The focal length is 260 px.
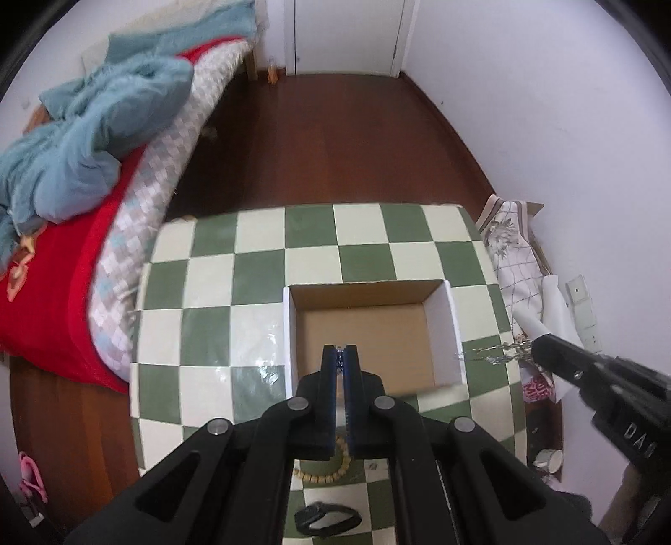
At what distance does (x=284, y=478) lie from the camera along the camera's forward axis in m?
0.052

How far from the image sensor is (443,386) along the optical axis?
0.285 meters

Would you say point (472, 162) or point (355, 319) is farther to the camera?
point (472, 162)

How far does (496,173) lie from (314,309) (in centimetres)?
112.6

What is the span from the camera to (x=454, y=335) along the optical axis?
25.4cm

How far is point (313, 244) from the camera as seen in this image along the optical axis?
367 millimetres

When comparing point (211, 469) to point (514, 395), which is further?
point (514, 395)

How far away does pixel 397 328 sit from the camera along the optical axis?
12.71 inches

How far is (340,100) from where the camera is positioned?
134.7 centimetres

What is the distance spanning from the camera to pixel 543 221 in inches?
28.19

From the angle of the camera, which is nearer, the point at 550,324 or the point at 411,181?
the point at 550,324

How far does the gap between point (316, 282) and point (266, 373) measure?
135 mm

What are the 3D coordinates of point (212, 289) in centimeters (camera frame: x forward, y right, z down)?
(32.8, -17.4, 0.6)

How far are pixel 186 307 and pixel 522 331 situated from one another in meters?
0.780

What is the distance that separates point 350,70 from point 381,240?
208.2 centimetres

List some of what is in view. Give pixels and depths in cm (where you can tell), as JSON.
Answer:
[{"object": "dark band", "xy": [327, 520]}, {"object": "thin silver chain", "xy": [495, 352]}, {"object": "white box", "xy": [371, 330], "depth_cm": 32.0}]

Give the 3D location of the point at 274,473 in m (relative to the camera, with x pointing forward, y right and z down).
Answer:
(0.050, -0.016, 0.047)

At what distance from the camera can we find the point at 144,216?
1.249 feet
